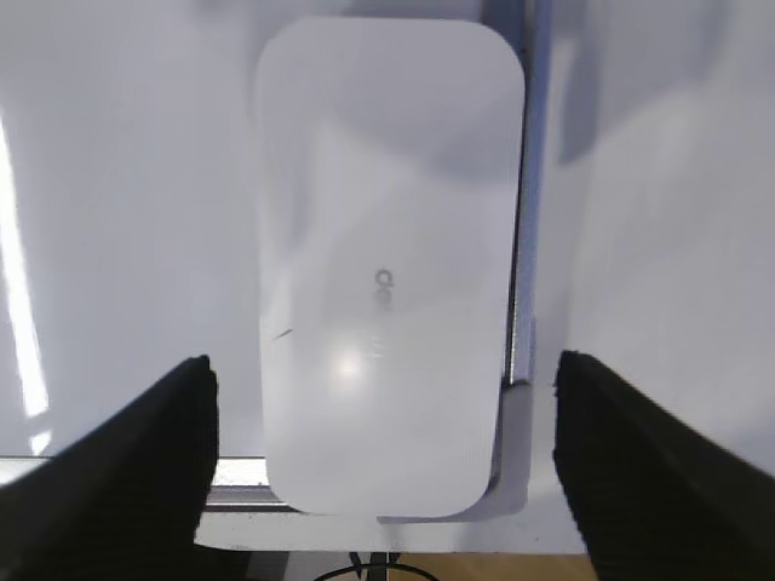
What's the left/right, up/down, in/out move that gets the jaws onto the eraser located at column 385, row 259? Give it in cm. Roughly is fine. -> right 0 cm, then up 2 cm, then forward 3 cm
Need depth of the grey frame rail located at column 532, row 182 from the camera. Give it in cm. Roughly is fine. -> 17 cm
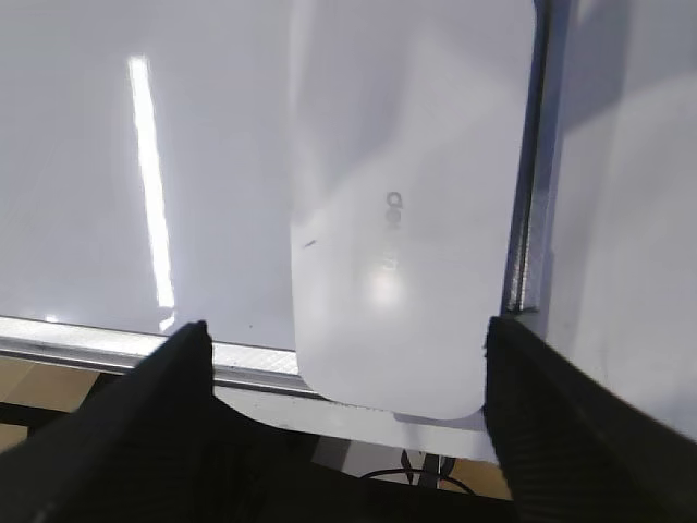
What's the left/right, up/down, in/out move that gets the jaws onto the eraser located at column 414, row 196? Give it in cm. Roughly is fine. -> right 2 cm, then up 3 cm, then forward 3 cm
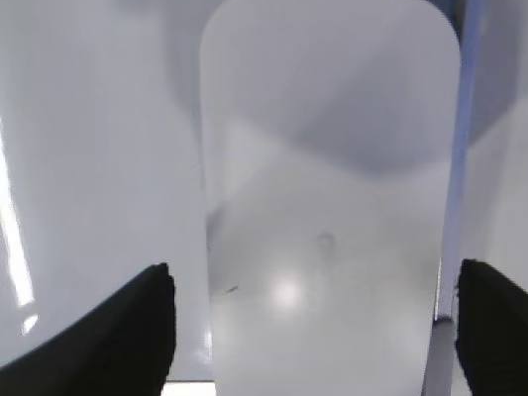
What's the left/right, up/down, in/out move that gets the jaws onto the eraser located at column 327, row 211? Give it in cm. Roughly is fine. -> right 0 cm, then up 2 cm, then forward 1 cm
